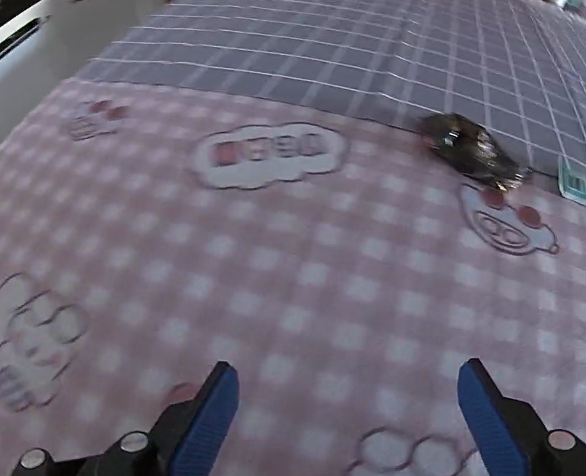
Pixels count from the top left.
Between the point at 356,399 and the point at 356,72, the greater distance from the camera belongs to the point at 356,72.
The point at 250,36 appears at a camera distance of 330 millimeters.
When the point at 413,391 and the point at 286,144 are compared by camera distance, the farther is the point at 286,144.
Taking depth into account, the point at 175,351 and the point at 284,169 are 116 millimeters apart.
